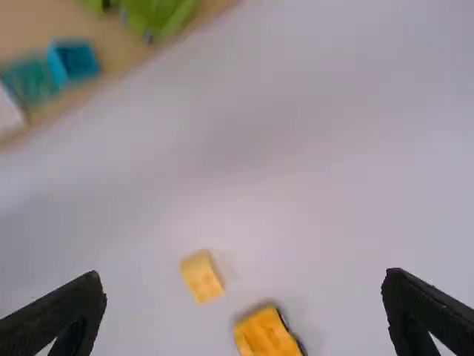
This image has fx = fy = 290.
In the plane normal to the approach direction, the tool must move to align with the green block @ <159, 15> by 7.6 cm left and 9.3 cm up.
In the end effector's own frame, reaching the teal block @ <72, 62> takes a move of 15.2 cm left, 5.5 cm up and 20.5 cm forward.
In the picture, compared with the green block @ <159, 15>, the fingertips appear lower.
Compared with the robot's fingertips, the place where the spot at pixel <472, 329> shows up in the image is lower.
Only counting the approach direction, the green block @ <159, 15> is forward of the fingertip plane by 22.6 cm.
